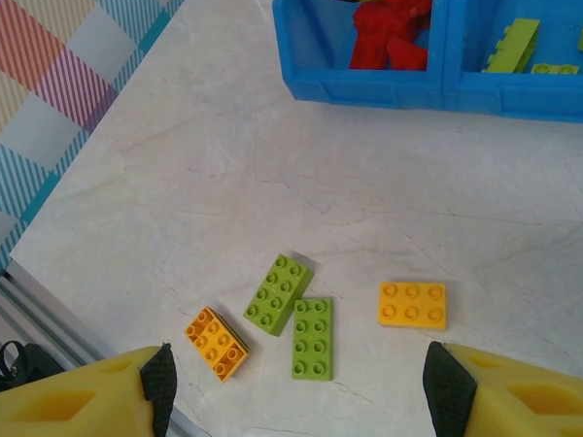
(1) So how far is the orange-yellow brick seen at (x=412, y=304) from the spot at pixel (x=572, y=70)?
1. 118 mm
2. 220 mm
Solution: 2
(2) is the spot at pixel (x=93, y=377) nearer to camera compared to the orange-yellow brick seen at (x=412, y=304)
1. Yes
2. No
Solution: 1
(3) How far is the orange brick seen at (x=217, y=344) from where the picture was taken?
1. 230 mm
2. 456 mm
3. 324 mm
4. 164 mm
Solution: 3
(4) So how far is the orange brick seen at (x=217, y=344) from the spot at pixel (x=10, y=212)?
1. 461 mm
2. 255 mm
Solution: 1
